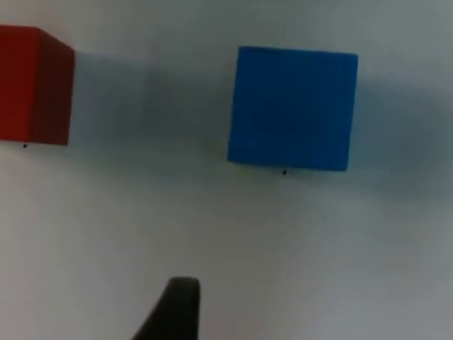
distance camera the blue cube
241 mm.

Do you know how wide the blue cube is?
50 mm.

